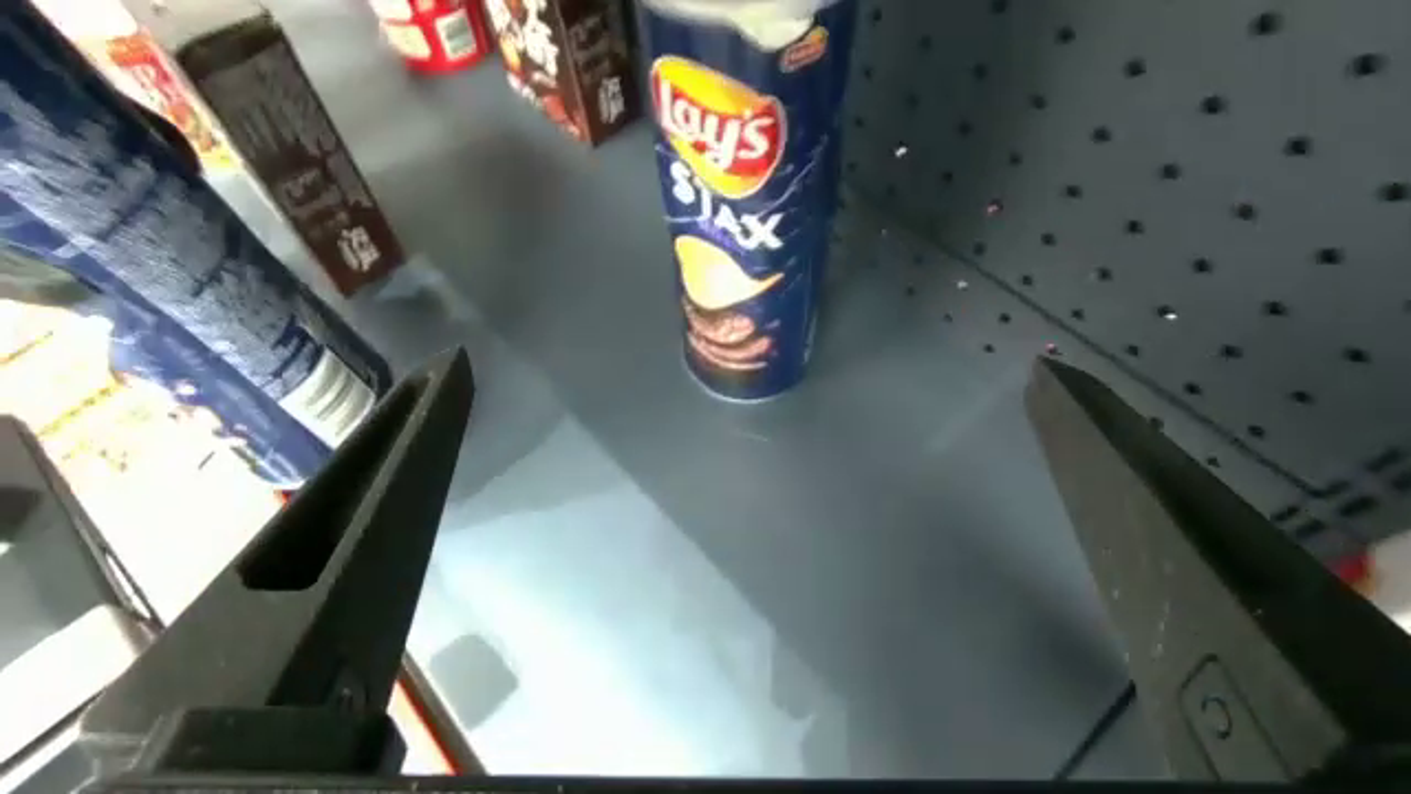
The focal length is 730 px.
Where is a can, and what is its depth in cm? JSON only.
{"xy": [746, 78], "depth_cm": 20.3}
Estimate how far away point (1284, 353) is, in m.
0.219
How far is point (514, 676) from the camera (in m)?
0.306
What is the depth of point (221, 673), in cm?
6.7
